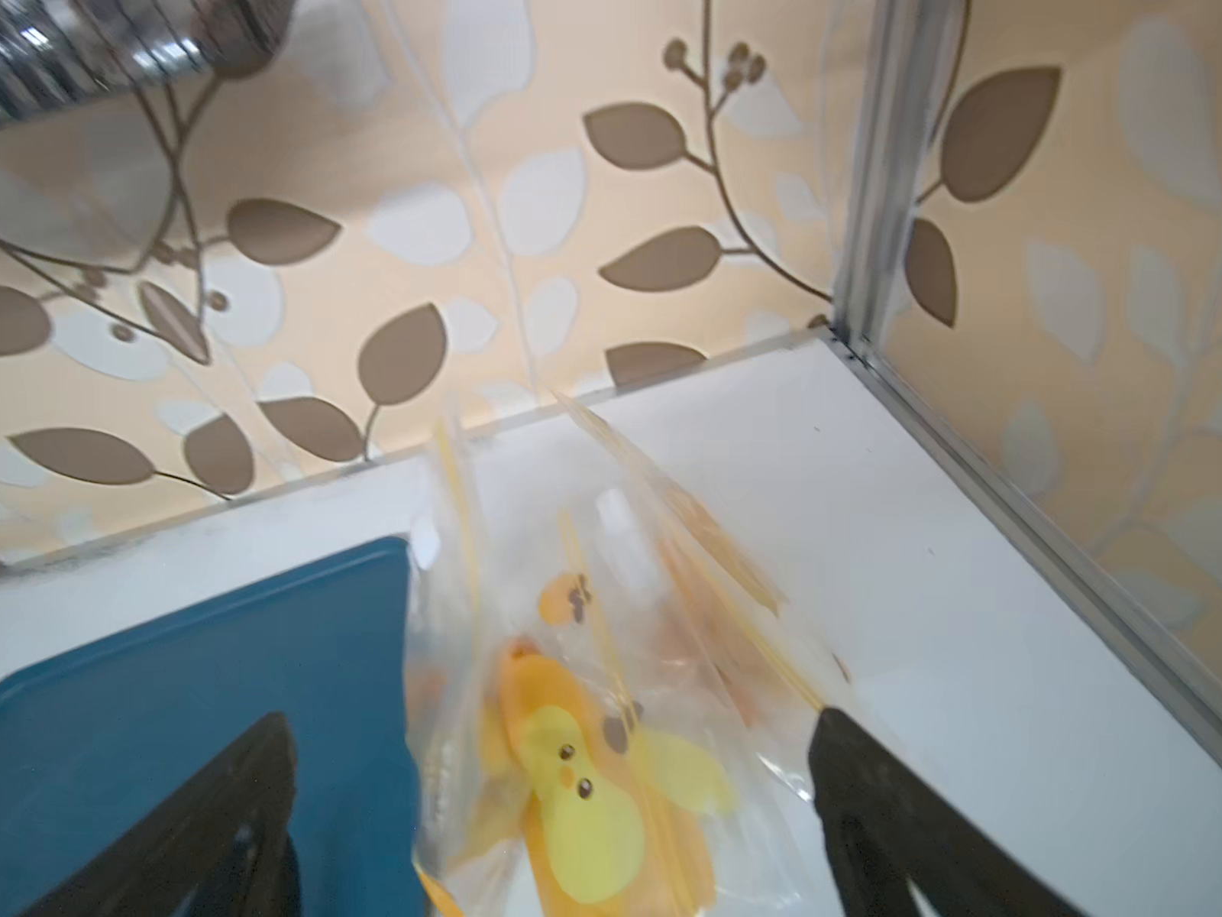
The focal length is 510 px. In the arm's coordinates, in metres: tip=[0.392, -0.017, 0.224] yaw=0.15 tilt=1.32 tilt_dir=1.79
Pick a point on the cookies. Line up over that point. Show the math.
Cookies: pixel (564, 601)
Where the gripper would land: below the picture
Offset right in the picture ≈ -0.042 m
Offset up in the picture ≈ 0.166 m
Picture right, in the arm's axes = (cos(yaw), sin(yaw)) = (cos(0.15), sin(0.15)) = (0.989, 0.149)
Picture up, in the arm's axes = (-sin(yaw), cos(yaw)) = (-0.149, 0.989)
Move = offset right × picture right + offset up × picture up = -0.042 × (0.989, 0.149) + 0.166 × (-0.149, 0.989) = (-0.066, 0.158) m
Target = tip + move = (0.392, -0.017) + (-0.066, 0.158) = (0.326, 0.141) m
Distance to move = √((-0.066)² + 0.158²) = 0.171 m
Lined up already (within 0.02 m)? 0.171 ≥ 0.02, so no
